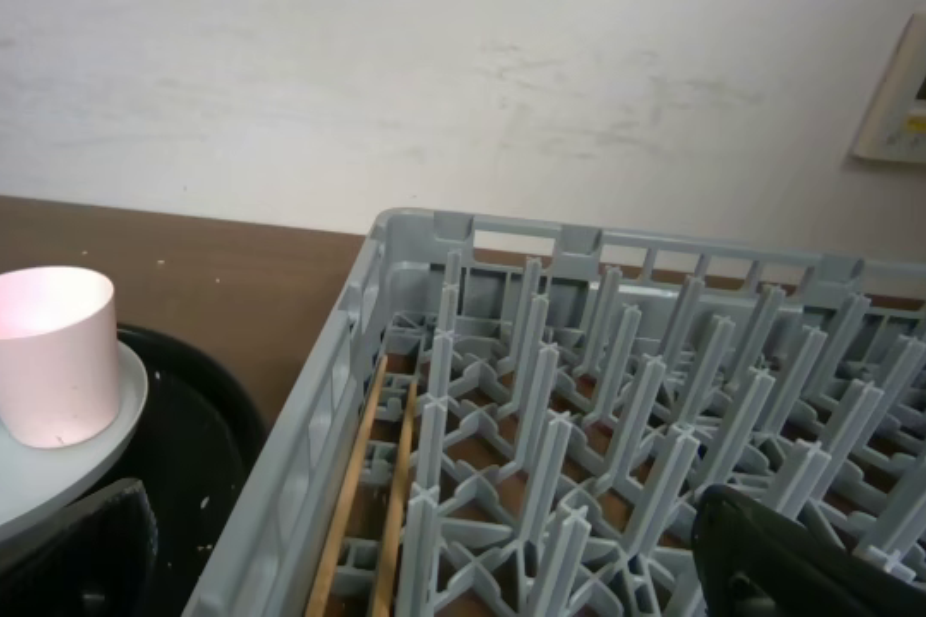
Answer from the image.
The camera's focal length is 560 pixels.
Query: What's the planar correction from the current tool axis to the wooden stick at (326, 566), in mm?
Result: Move the gripper 40 millimeters to the left and 137 millimeters down.
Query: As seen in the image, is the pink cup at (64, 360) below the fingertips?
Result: No.
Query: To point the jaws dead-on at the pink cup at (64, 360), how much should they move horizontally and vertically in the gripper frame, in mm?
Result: To line the gripper up with the pink cup at (64, 360) in its own frame, it should move 180 millimeters to the left and 71 millimeters down.
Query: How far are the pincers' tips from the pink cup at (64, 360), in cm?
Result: It's 25.9 centimeters.
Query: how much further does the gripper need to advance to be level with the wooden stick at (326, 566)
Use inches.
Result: About 4.1 inches.
